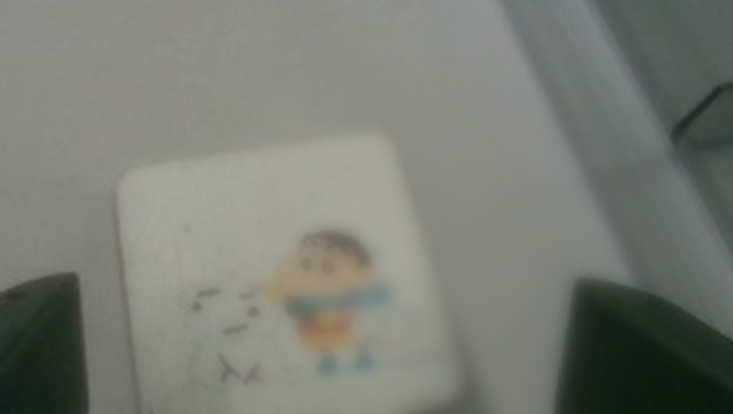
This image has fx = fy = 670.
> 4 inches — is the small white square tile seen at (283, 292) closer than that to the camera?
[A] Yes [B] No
B
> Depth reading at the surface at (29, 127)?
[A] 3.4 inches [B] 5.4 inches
B
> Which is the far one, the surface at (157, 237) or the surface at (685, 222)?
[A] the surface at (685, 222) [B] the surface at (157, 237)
A
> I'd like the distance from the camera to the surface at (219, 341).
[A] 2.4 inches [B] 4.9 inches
B
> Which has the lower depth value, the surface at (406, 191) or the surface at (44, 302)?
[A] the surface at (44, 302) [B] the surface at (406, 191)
A
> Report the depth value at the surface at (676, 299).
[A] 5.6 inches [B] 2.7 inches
A
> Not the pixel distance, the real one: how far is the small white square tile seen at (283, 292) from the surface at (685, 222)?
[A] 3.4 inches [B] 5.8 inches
A
